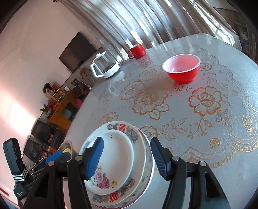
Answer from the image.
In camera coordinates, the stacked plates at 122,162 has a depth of 18.1 cm.
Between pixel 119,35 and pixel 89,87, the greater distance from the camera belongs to pixel 89,87.
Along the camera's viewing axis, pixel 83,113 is 51.6 cm out.
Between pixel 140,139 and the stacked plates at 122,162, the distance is 6.5 cm.
